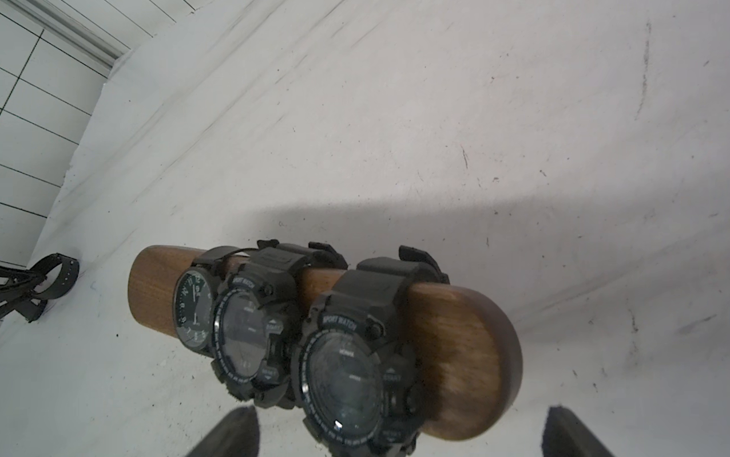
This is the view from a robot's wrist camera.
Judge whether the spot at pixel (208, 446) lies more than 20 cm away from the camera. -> no
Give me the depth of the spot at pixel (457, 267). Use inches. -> Looks like 8.1 in.
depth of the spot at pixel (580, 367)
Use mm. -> The camera is 158 mm from the spot at pixel (580, 367).
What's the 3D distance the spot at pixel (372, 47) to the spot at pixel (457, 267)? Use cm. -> About 18.2 cm.
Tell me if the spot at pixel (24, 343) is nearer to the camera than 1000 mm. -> yes
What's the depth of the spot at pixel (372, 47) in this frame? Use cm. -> The depth is 29.6 cm.
